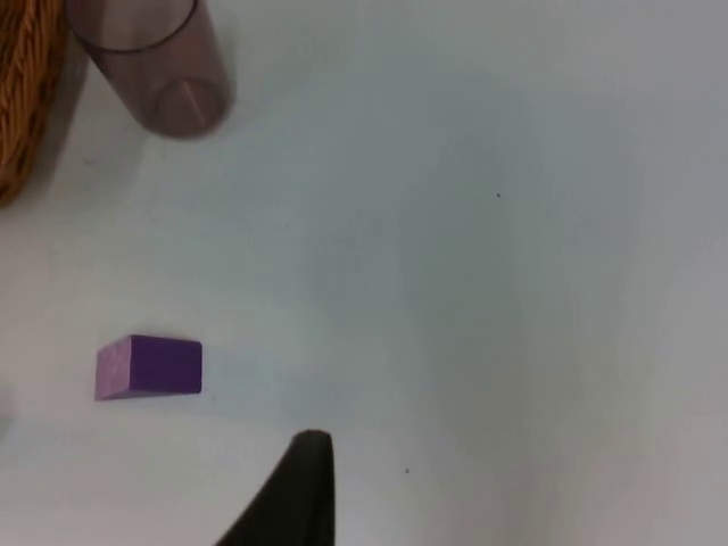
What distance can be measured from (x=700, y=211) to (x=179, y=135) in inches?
12.51

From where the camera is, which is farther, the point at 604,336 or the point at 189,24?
the point at 604,336

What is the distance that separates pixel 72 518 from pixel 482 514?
0.708ft

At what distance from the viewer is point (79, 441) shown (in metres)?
0.38

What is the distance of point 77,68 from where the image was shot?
0.46 metres

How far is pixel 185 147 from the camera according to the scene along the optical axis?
43.7 cm

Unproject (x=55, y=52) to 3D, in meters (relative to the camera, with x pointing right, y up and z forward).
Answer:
(-0.184, 0.144, 0.419)

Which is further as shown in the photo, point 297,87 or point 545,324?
point 297,87

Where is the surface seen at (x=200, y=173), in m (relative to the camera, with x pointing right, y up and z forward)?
(-0.100, 0.074, 0.431)

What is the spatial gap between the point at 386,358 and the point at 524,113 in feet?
0.59

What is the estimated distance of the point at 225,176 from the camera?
430 millimetres

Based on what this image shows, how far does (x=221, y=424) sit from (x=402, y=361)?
0.347ft

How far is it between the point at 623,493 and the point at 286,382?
18.8cm

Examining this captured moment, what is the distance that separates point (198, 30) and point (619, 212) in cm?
25.8

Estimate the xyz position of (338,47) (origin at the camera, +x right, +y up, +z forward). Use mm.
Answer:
(-16, 161, 456)

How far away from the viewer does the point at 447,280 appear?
0.40 m

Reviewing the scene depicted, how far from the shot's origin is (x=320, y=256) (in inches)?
16.20

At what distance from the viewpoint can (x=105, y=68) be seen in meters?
0.37

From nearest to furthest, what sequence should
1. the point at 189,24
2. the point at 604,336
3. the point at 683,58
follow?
1. the point at 189,24
2. the point at 604,336
3. the point at 683,58

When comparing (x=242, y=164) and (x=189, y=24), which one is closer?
(x=189, y=24)

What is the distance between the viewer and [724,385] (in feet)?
1.25

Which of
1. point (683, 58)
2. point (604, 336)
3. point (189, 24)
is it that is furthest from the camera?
point (683, 58)

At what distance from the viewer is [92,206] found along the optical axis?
0.43 m
